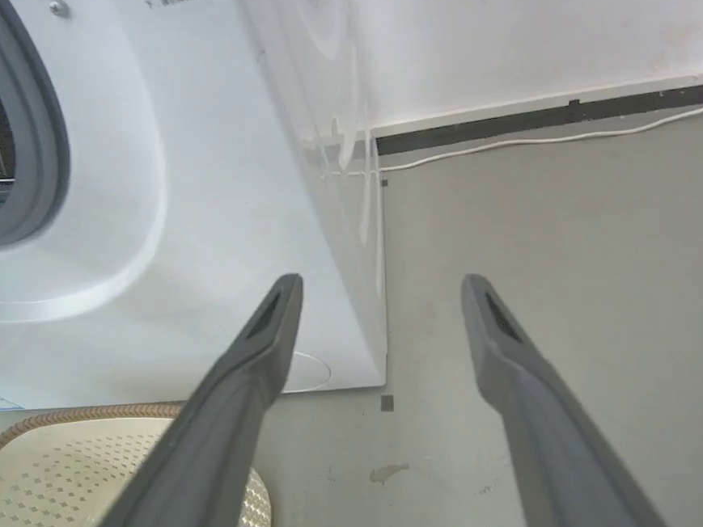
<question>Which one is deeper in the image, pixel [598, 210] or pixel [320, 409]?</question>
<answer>Pixel [598, 210].</answer>
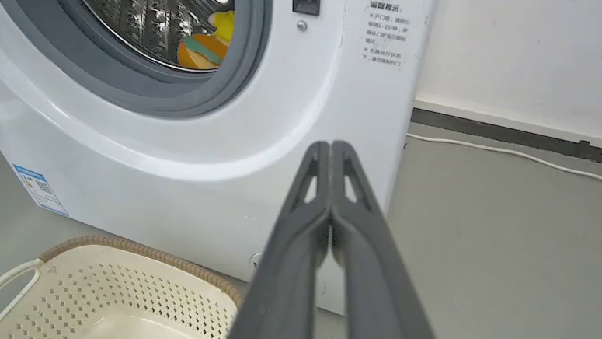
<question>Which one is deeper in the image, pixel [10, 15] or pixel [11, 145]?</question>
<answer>Pixel [11, 145].</answer>
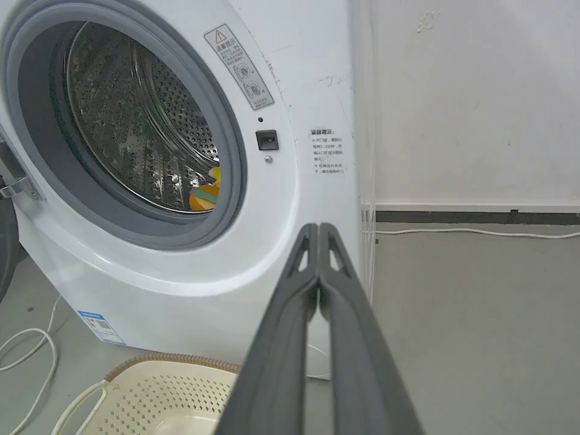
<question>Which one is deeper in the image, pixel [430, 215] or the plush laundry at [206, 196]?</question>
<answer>Pixel [430, 215].</answer>
